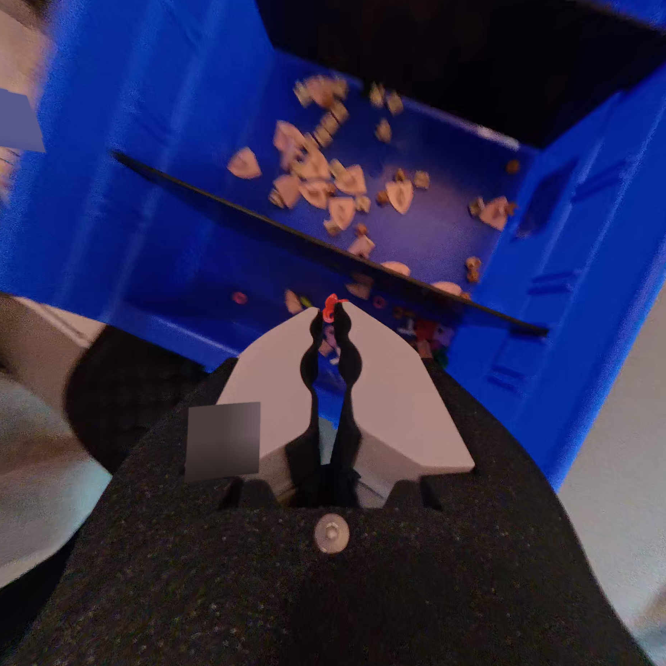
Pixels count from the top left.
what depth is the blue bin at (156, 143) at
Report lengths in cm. 14.1cm
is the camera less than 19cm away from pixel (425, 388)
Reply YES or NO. YES
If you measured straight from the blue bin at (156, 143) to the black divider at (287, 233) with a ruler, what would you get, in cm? 8.1cm
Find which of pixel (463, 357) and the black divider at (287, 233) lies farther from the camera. pixel (463, 357)
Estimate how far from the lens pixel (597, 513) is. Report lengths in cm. 18.6cm
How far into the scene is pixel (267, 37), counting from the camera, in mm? 176mm
